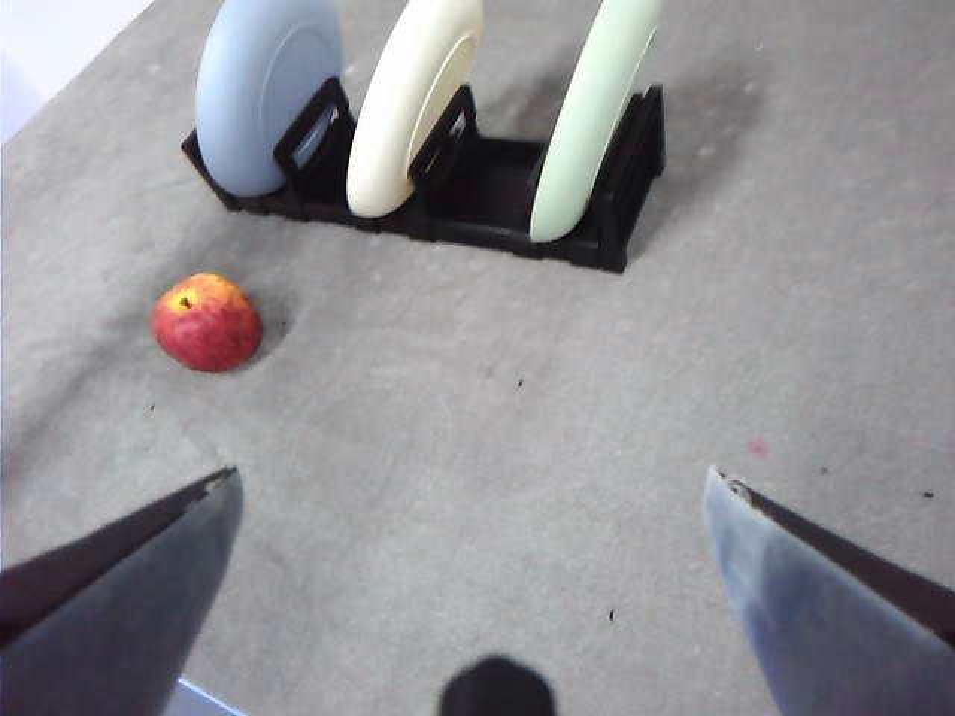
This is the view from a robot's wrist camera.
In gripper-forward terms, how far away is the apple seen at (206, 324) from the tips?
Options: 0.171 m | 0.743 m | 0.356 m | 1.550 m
0.356 m
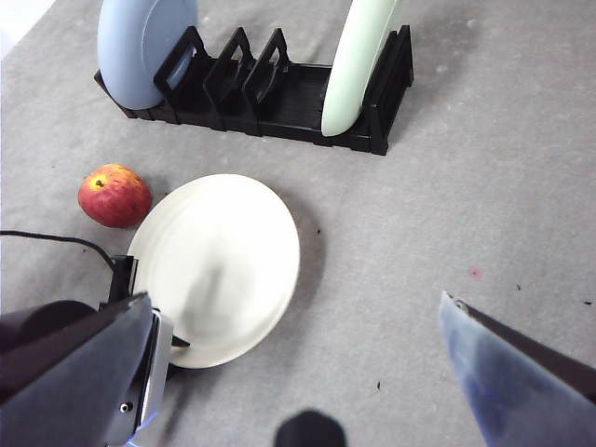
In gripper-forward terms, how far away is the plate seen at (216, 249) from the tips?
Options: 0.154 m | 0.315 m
0.315 m
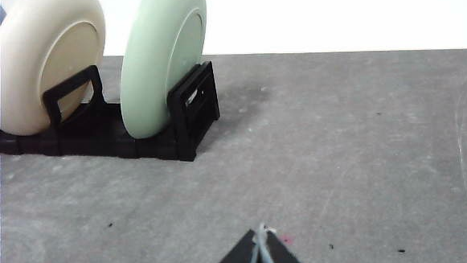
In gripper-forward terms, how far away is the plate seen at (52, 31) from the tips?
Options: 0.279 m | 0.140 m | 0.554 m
0.279 m
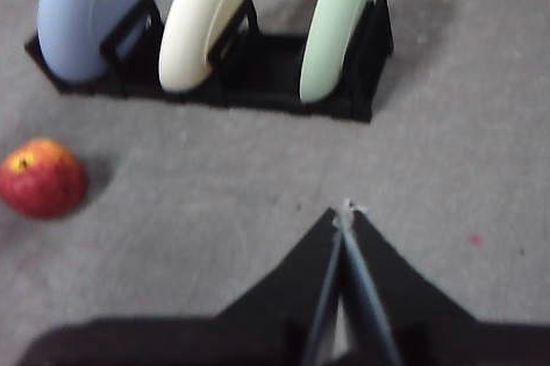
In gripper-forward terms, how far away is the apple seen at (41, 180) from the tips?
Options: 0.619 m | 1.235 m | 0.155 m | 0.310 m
0.310 m
